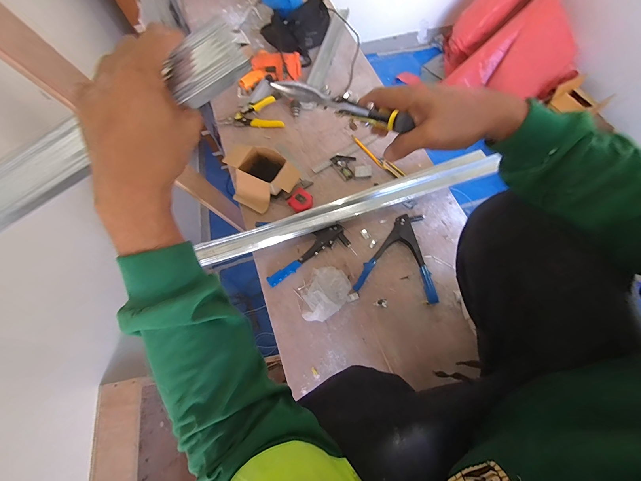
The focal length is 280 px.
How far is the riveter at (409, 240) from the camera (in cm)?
75.4
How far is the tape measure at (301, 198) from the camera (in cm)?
82.8
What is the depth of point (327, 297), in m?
0.679
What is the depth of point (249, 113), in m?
0.965
